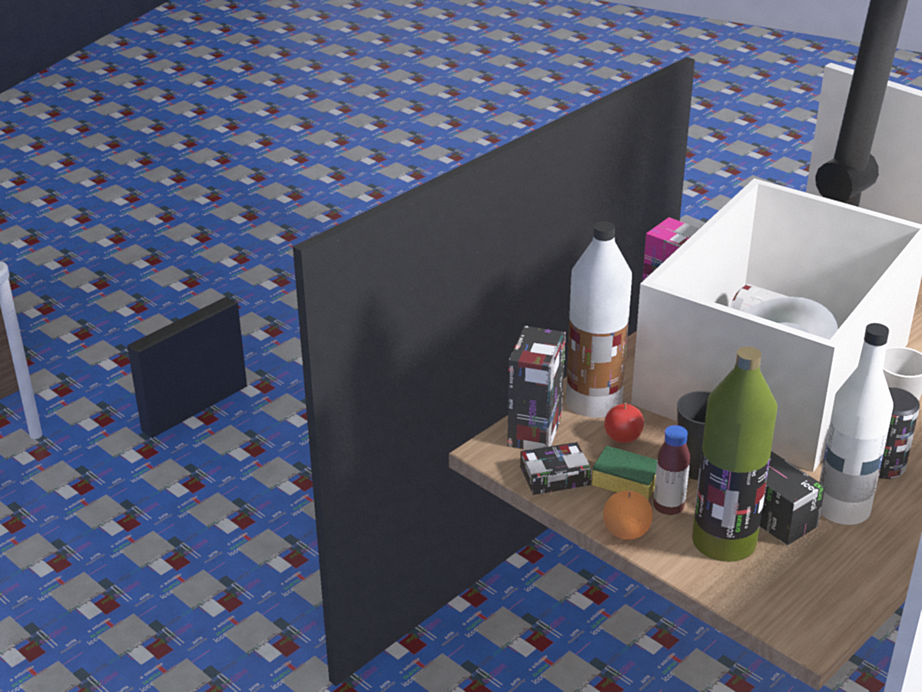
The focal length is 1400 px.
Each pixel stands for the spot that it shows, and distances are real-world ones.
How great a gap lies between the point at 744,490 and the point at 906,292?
56.2cm

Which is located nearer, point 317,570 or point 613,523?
point 613,523

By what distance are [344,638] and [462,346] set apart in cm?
59.4

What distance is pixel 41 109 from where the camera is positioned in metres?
4.814

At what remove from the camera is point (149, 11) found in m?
5.571

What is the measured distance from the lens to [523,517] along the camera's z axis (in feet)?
9.616

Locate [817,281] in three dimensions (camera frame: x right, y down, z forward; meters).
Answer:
(0.595, -0.109, 2.345)

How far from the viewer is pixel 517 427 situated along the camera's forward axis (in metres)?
2.073

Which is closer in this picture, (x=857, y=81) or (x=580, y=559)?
(x=857, y=81)

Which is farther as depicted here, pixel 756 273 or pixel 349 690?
pixel 349 690

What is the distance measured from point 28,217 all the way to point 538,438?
8.498 feet

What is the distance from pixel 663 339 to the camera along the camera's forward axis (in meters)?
2.087

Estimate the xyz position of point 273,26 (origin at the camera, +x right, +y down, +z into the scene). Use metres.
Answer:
(-0.725, -1.237, 5.433)

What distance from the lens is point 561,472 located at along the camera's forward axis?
78.76 inches

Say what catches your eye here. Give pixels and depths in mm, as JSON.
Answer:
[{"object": "bottle", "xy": [598, 326], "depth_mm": 2063}]

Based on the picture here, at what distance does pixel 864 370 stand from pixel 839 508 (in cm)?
21.8

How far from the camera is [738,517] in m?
1.845

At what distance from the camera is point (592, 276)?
2028 millimetres
